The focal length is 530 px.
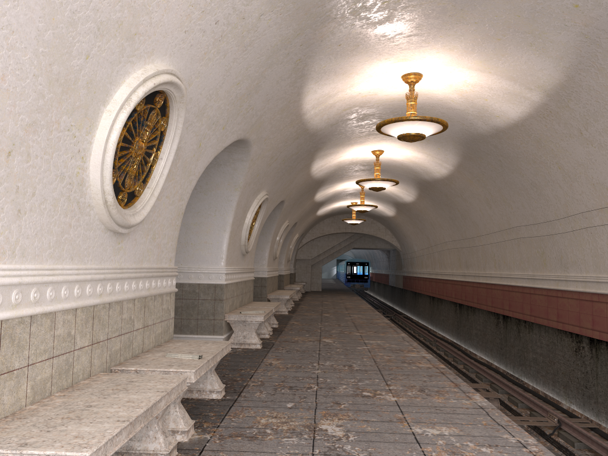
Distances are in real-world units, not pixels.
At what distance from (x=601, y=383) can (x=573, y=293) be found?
1.45 m

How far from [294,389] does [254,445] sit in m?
1.76

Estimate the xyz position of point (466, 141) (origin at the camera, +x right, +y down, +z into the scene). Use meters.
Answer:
(3.04, -1.61, 9.82)

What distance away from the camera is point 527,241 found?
10345 millimetres

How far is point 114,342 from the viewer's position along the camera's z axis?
3.83 metres

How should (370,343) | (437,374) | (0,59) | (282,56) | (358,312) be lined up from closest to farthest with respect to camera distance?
1. (0,59)
2. (282,56)
3. (437,374)
4. (370,343)
5. (358,312)

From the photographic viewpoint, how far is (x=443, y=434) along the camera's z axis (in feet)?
13.2

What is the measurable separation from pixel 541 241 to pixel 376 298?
31446 millimetres

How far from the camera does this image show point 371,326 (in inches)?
451

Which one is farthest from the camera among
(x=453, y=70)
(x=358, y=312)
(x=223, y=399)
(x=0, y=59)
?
(x=358, y=312)

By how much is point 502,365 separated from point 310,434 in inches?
375

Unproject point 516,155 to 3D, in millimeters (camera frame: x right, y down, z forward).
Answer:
(3590, -1230, 8905)

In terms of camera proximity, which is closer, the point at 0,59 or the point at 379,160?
the point at 0,59

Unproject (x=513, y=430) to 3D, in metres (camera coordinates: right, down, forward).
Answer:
(1.66, 1.60, 4.17)

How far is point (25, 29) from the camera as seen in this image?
229cm

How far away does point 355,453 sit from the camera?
11.7 ft

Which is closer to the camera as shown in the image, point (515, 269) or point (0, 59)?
point (0, 59)

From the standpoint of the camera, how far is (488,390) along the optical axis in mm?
10259

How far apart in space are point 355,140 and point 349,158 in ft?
5.89

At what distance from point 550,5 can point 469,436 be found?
4098 mm

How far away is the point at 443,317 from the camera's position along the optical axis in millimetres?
18302

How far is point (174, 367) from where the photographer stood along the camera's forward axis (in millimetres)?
3809
